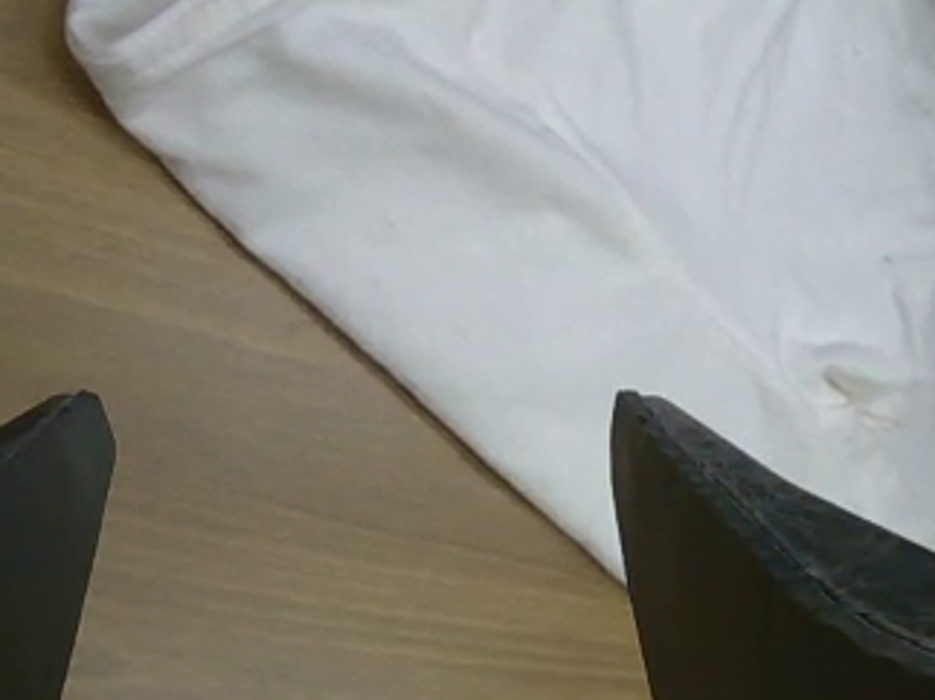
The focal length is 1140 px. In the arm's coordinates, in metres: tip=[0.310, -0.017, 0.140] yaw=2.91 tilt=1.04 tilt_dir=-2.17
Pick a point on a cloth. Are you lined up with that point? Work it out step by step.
Cloth: at (532, 42)
Where the gripper would land, going straight down: (83, 389)
Gap right in the picture ≈ 0.119 m
Gap up in the picture ≈ 0.093 m
Picture right, in the arm's axes = (cos(yaw), sin(yaw)) = (cos(2.91), sin(2.91)) = (-0.973, 0.230)
Picture up, in the arm's axes = (-sin(yaw), cos(yaw)) = (-0.230, -0.973)
Move = gap right × picture right + gap up × picture up = 0.119 × (-0.973, 0.230) + 0.093 × (-0.230, -0.973) = (-0.137, -0.063) m
New position = tip + move = (0.310, -0.017) + (-0.137, -0.063) = (0.173, -0.080) m
Distance to move = √((-0.137)² + (-0.063)²) = 0.151 m
Lined up (within 0.02 m)? 0.151 ≥ 0.02, so no
